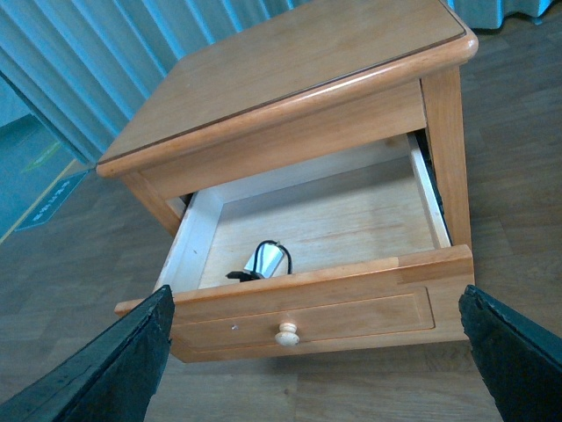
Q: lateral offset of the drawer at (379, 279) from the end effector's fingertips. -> 3.0 in to the right
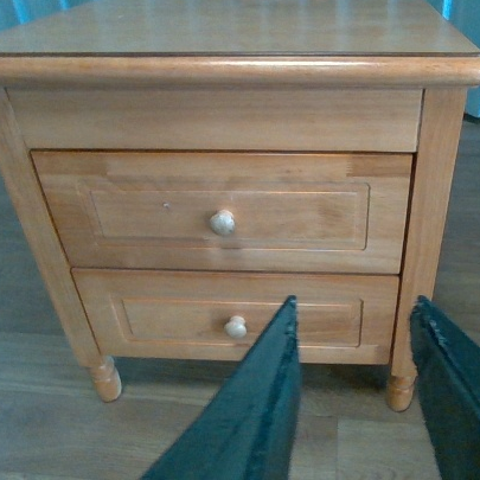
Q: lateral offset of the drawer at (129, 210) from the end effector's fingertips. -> 7.7 in to the left
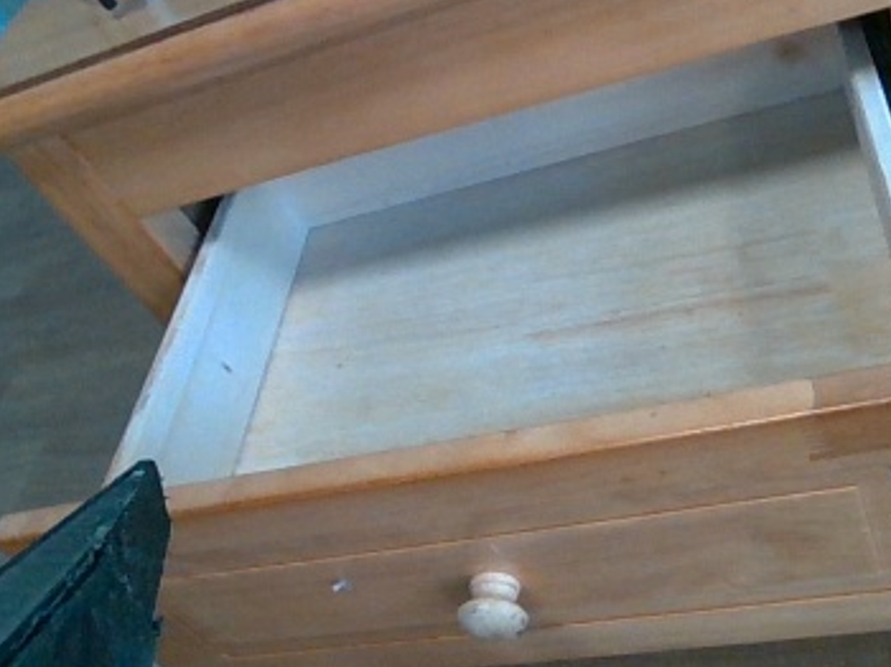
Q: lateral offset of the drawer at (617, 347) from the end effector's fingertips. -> 2.1 in to the right
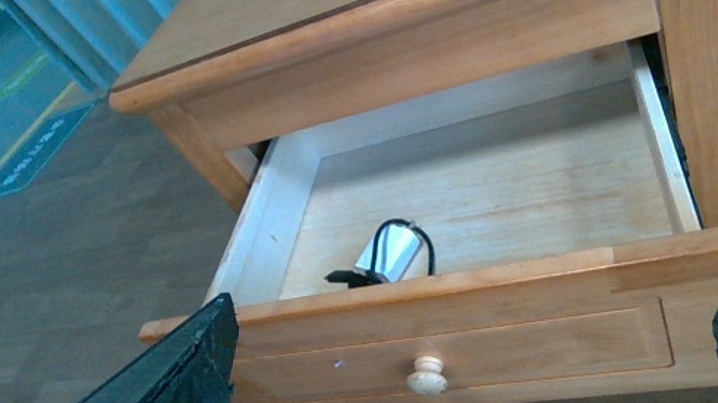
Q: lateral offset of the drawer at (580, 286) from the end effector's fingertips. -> 3.0 in to the right
